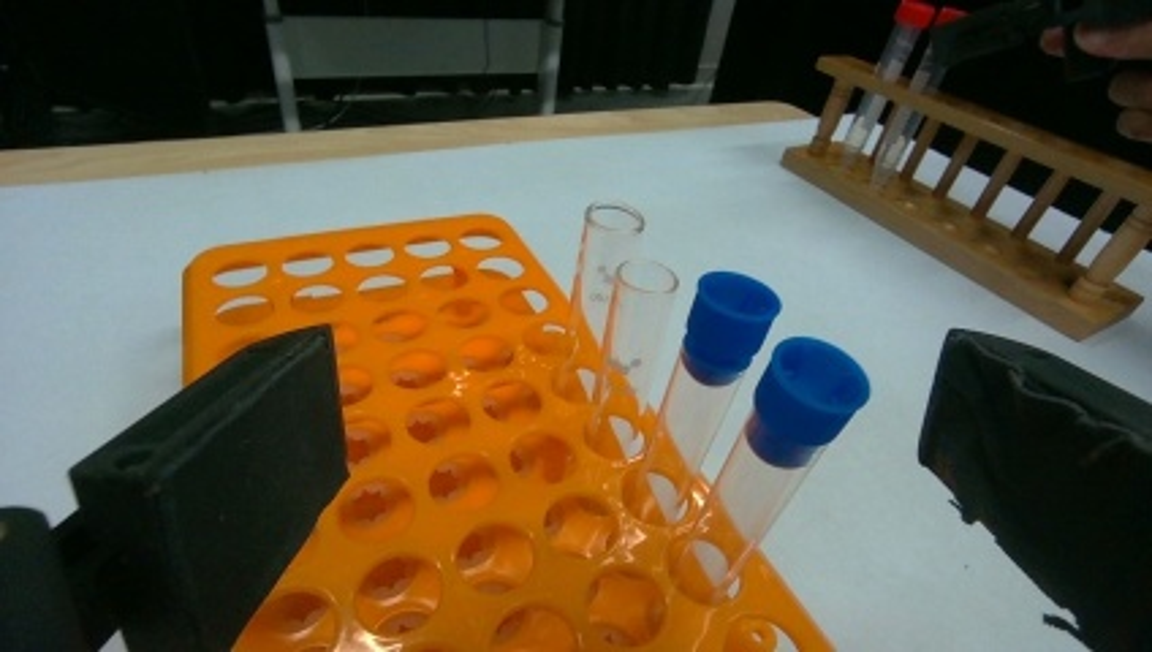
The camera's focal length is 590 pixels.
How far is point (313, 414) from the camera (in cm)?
8.0
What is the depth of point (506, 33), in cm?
172.6
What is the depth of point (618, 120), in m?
0.57
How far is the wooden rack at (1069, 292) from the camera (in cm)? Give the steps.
True size ≈ 21.3 cm
Edge pixels: (814, 141), (1132, 262)
Size in the image = √((1132 - 814)² + (262 - 141)²) = 340 px
Distance = focal length · true size / size in the image = 590 · 21.3 / 340 = 37.0 cm
